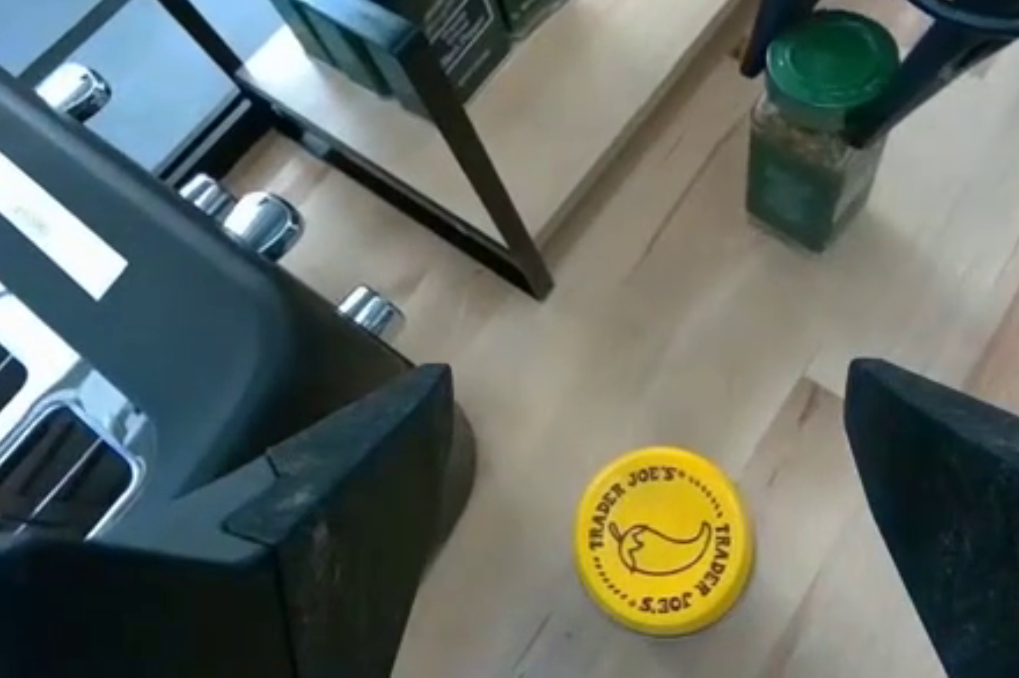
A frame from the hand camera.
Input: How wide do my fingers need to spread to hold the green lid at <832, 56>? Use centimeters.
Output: 4.5 centimeters
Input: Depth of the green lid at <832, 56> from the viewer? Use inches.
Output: 10.3 inches
